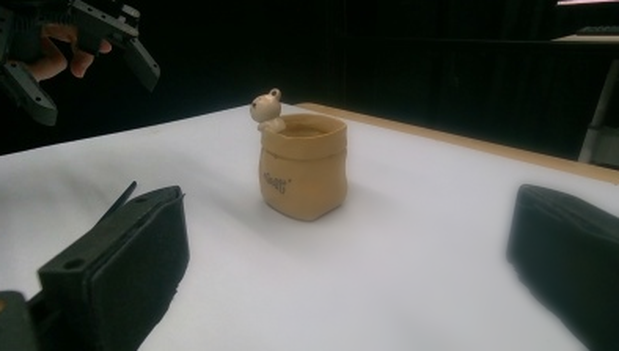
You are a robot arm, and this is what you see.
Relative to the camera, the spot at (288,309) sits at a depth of 8.4 inches.
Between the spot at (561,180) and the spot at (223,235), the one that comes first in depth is the spot at (223,235).
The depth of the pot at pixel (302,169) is 11.1 inches.
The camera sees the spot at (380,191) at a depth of 13.8 inches.
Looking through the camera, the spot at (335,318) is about 8.1 inches away.
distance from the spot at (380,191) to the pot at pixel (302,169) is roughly 4.2 inches
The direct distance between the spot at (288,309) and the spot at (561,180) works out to 12.9 inches.
